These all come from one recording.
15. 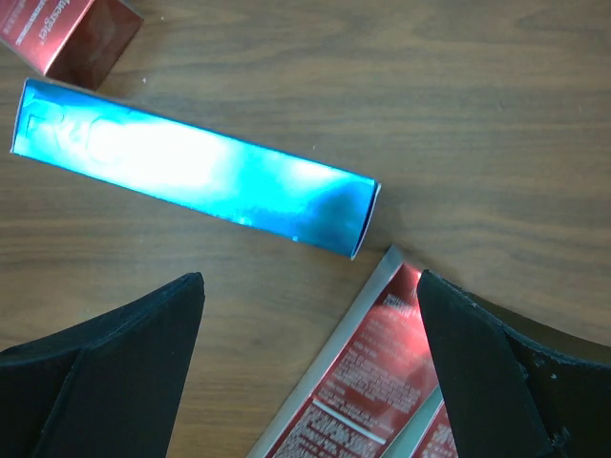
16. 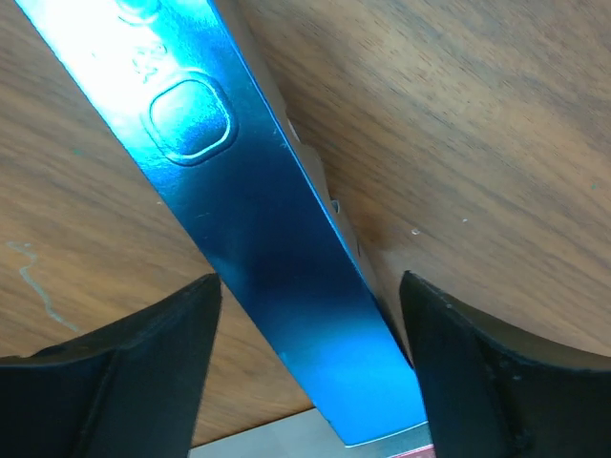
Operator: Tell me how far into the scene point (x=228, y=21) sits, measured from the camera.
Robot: 3.4 inches
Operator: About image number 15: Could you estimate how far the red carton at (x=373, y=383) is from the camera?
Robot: 8.0 inches
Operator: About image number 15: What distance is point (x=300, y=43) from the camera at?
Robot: 8.5 inches
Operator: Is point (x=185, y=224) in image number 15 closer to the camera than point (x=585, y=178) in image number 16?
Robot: no
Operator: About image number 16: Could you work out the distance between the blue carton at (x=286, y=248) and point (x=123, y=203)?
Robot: 3.4 inches
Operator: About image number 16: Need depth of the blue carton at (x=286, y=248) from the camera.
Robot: 4.4 inches
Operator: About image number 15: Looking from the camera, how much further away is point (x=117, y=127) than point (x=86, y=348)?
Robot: 4.3 inches
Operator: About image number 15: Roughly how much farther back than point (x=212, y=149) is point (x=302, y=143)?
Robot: 1.7 inches
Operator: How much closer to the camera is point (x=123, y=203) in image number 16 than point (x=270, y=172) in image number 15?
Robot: 1.0 inches
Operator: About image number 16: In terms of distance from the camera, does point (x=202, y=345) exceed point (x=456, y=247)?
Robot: no
